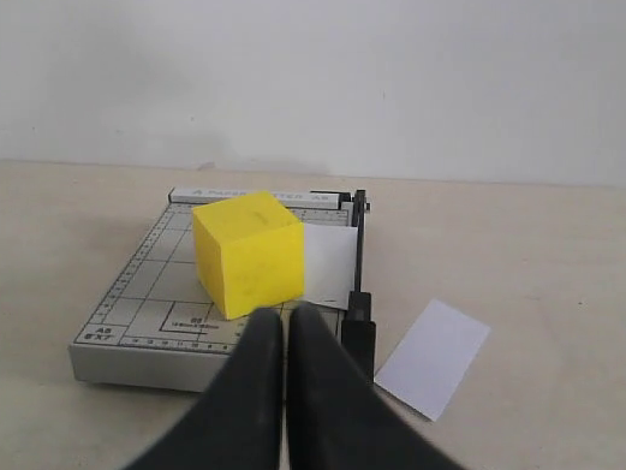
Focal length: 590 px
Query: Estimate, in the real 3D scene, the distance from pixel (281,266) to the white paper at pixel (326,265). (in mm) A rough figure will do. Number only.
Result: 65
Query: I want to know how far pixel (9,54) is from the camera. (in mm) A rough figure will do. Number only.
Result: 685
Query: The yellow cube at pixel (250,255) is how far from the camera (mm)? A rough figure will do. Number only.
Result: 396
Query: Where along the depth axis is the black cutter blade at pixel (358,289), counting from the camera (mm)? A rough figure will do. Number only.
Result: 433
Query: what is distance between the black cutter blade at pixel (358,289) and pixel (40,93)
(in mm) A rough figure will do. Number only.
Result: 503
